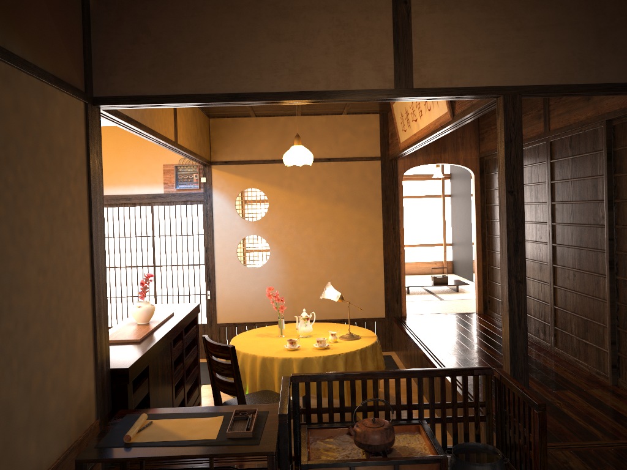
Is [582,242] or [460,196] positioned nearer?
[582,242]

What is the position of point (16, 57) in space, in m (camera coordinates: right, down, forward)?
(-1.18, -0.64, 2.15)

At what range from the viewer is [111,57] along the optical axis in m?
2.96

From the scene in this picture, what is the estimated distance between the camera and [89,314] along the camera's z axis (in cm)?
284

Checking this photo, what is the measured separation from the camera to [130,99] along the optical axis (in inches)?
116

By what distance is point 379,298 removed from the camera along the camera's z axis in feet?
22.7

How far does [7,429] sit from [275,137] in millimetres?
5202

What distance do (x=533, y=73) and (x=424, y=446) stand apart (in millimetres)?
2061

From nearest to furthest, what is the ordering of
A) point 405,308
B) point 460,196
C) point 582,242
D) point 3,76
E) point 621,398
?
1. point 3,76
2. point 621,398
3. point 582,242
4. point 405,308
5. point 460,196

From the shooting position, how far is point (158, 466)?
9.90ft

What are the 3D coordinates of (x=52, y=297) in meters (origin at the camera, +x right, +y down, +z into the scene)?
(-1.17, 0.35, 2.43)

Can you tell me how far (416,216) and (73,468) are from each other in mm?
13519

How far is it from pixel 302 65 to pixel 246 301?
14.4 ft

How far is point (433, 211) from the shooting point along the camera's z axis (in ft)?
50.7

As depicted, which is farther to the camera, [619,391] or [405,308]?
[405,308]

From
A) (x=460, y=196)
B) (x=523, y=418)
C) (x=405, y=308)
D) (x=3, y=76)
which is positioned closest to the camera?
(x=3, y=76)

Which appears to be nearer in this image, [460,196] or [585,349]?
[585,349]

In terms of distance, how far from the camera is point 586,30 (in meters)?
3.02

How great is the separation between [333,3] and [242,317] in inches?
186

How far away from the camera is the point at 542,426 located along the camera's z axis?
242 centimetres

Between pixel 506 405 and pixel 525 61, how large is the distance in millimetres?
1866

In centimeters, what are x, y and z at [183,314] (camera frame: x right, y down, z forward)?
(-111, 82, 467)

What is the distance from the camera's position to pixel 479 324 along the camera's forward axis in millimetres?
6334
